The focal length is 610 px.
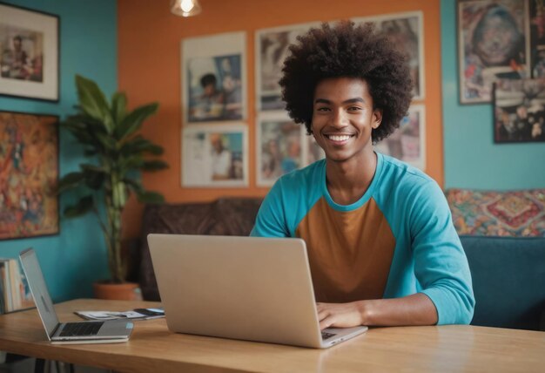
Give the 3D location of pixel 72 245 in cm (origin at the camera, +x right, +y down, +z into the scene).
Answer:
(-141, 42, 432)

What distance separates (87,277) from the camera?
444cm

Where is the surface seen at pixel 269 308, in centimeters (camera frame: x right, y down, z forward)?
(-1, 26, 128)

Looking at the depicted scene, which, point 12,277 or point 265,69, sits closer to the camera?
point 12,277

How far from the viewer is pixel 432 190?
5.68 feet

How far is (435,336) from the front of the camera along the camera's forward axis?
1.36 m

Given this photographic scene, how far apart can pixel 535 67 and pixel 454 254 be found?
7.69 feet

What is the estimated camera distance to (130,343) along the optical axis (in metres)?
1.36

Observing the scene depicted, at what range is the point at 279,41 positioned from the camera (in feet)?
13.8

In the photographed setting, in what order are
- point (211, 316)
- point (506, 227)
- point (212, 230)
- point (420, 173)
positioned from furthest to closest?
point (212, 230), point (506, 227), point (420, 173), point (211, 316)

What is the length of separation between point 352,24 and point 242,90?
2.36 metres

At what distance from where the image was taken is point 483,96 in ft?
12.0

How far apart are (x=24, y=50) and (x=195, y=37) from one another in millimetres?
1193

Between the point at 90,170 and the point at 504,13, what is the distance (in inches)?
109

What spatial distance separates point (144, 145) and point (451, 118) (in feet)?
6.75

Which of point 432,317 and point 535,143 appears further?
point 535,143

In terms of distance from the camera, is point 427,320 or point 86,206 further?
point 86,206

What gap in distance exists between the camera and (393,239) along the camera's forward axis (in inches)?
68.4

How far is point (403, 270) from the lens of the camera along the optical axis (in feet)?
5.79

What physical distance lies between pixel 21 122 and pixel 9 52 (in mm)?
440

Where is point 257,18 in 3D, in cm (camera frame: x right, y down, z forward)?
(-11, -118, 429)

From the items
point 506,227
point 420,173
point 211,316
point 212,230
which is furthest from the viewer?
point 212,230

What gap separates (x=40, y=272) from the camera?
1.59 meters
